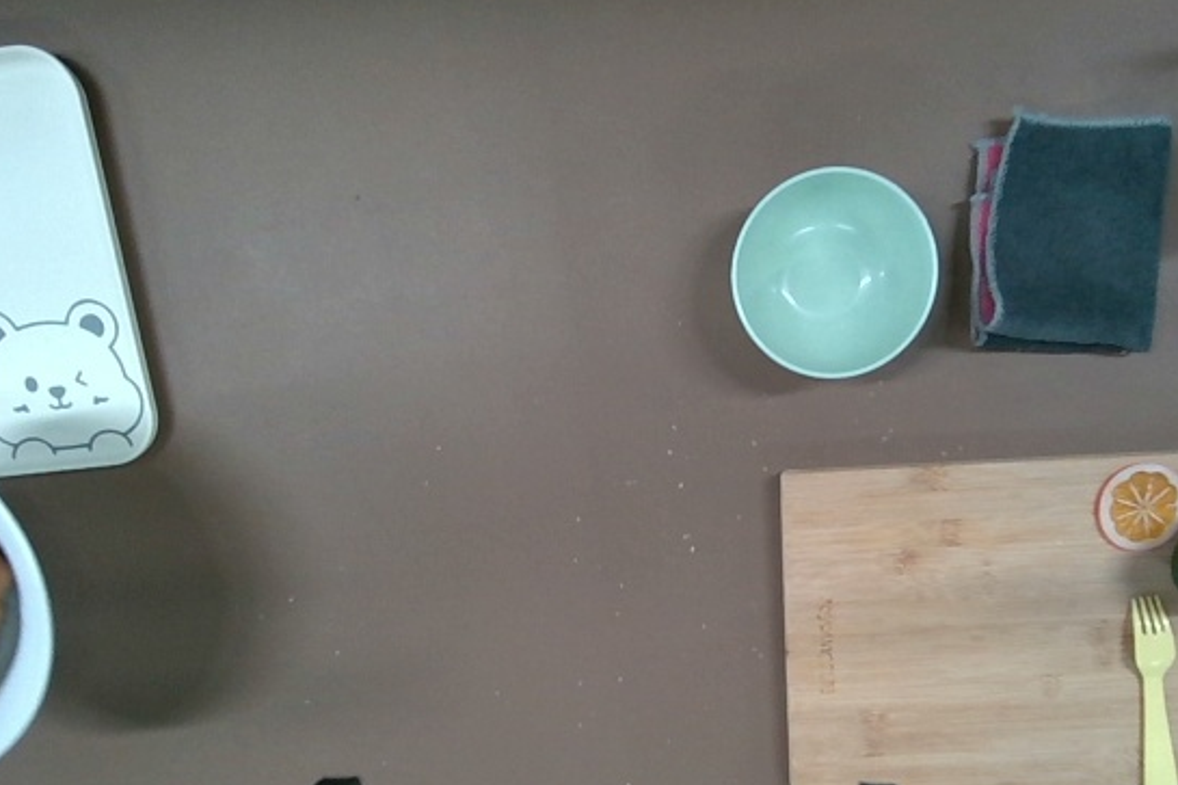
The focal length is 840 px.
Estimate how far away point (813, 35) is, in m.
0.514
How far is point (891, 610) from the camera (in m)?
0.566
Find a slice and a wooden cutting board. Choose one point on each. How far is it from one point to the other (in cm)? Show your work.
Slice: at (1140, 507), depth ≈ 54.1 cm
Wooden cutting board: at (958, 593), depth ≈ 56.1 cm
Difference across the image ≈ 12.6 cm
Depth difference = 56.1 − 54.1 = 2.0 cm
Straight-line distance = √(difference across the image² + depth difference²) = √(12.6² + 2.0²) = 12.8 cm
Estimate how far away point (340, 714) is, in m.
0.613
